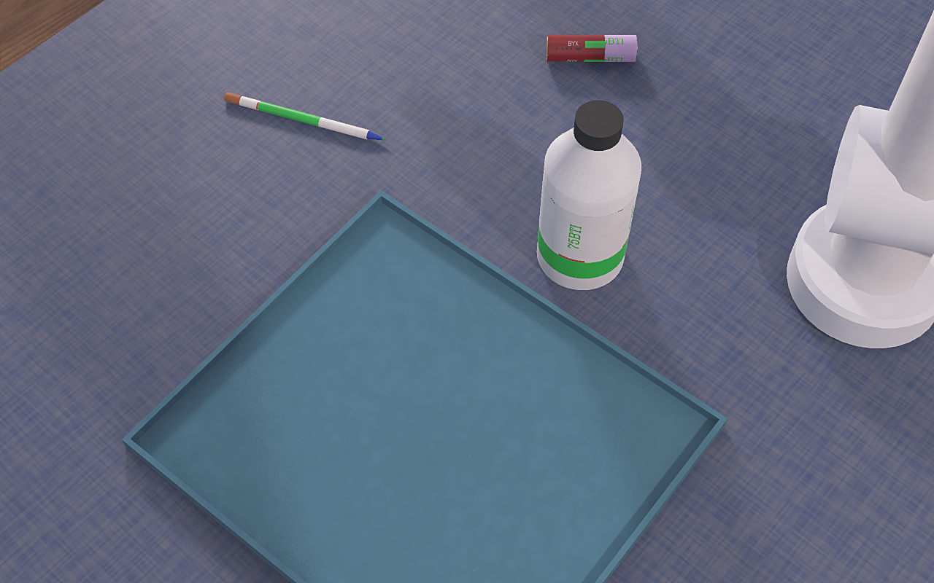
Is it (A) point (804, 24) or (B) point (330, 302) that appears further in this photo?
(A) point (804, 24)

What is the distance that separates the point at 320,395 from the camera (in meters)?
0.83

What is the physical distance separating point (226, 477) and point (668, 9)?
1.721 ft

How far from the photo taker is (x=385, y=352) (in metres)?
0.84

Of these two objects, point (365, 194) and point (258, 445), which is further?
point (365, 194)

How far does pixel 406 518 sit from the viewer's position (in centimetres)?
78.1

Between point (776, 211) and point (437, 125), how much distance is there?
26.2 centimetres

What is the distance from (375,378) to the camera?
32.84 inches

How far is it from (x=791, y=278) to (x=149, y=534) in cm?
46.2

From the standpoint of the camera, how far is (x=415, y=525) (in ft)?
2.55

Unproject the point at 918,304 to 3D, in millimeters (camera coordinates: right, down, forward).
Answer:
(300, 9, 828)

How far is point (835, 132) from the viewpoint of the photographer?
3.119ft

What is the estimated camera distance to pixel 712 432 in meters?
0.80

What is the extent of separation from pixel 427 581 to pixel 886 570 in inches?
11.13

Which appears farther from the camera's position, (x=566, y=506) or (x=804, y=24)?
(x=804, y=24)

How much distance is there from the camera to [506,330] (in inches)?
33.62

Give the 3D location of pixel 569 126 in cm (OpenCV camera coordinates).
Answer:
(7.9, -12.7, 95.4)
